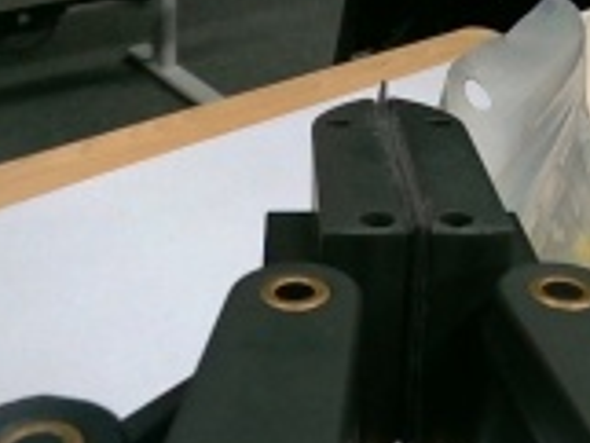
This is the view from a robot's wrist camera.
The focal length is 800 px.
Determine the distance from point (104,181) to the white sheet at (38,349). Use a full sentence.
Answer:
The 3D distance between point (104,181) and the white sheet at (38,349) comes to 0.151 meters.
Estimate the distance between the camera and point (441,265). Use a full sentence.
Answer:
The camera's distance to point (441,265) comes out to 0.085 meters.
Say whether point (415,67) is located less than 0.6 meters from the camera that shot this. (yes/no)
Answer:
No.
